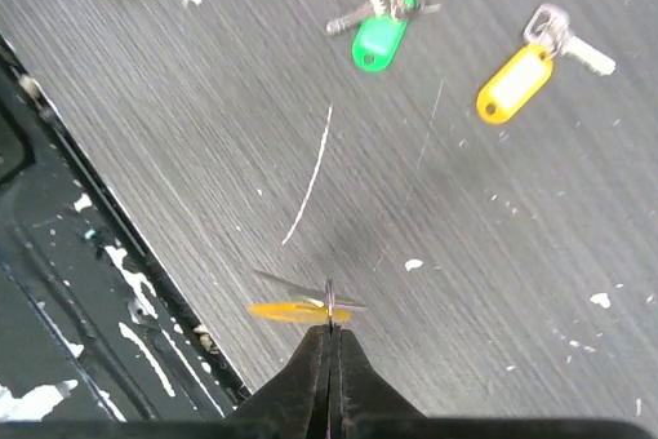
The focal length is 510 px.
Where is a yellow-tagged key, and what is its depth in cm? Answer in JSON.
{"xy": [529, 69], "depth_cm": 26.8}
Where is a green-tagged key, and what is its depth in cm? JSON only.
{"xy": [379, 34], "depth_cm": 27.0}
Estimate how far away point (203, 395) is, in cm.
28.3
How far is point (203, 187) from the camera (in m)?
0.28
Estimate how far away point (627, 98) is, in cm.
27.4
